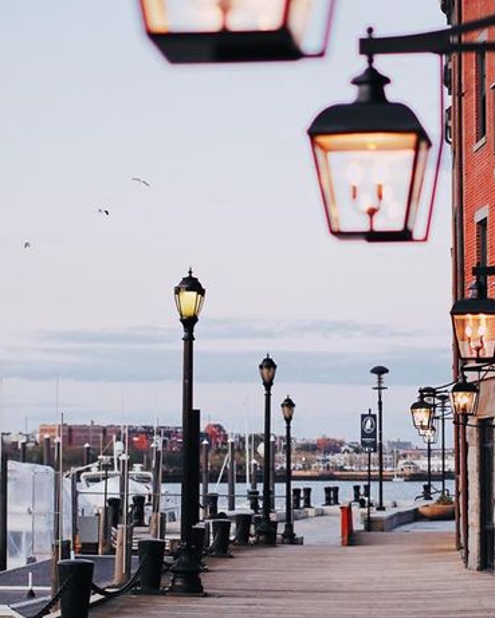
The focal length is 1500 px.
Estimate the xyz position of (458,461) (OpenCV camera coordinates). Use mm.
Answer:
(4643, 3362, 33324)

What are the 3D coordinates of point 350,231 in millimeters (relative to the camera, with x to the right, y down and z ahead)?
(521, -392, 7575)

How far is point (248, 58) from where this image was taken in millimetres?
4435

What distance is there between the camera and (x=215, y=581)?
25.3 meters

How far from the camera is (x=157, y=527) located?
40517mm

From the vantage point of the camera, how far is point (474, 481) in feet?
99.9

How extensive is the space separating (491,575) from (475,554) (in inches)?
91.2

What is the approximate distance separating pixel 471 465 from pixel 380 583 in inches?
264

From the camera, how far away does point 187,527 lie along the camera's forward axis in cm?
2242

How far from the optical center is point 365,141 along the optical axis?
7.33m

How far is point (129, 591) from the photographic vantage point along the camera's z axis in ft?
73.0

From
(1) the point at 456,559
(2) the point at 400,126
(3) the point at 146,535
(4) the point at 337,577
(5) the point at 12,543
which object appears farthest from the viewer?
(5) the point at 12,543

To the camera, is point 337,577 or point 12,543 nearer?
point 337,577

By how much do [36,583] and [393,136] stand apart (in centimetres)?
4141

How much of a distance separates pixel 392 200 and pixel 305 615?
13.1 metres

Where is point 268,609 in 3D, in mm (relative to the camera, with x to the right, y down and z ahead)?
(296, 4050, 20664)

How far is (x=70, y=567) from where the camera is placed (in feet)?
56.2

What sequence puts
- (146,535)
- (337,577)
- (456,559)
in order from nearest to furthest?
(337,577) < (456,559) < (146,535)

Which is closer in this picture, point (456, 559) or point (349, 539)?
point (456, 559)

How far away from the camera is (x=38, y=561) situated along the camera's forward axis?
61242 millimetres

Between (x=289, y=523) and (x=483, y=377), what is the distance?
15828mm

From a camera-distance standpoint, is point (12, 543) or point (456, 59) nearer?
point (456, 59)

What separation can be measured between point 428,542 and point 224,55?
115ft
